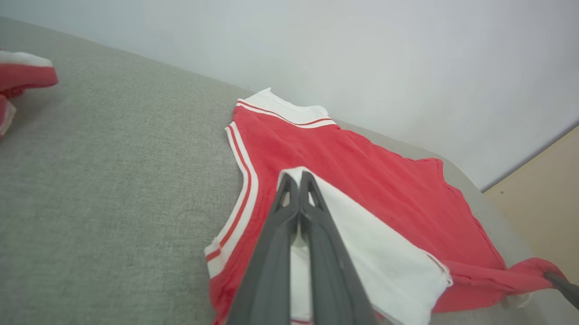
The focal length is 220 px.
Point column 406, row 76 or point column 436, row 212, farther from camera?
Point column 406, row 76 is farther.

I'm wondering how far point column 406, row 76 is from point column 58, row 178.
I'd say 72.5 cm.

Camera distance of point column 138, row 251?
13.3 cm or so.

Estimate the real-world distance between point column 356, row 90 and point column 138, row 251.
It comes to 61.5 cm.

Tell me how far into the scene point column 149, row 160 sits, measured from the camera.
Looks like 17.8 cm.

Estimate depth: point column 356, row 90.
60.7 cm.

I need the depth offset of point column 58, row 178 relative to point column 69, row 300, please.
3.3 cm behind.

How far do you reckon point column 436, row 212 is from point column 69, row 300?
roughly 41.7 cm

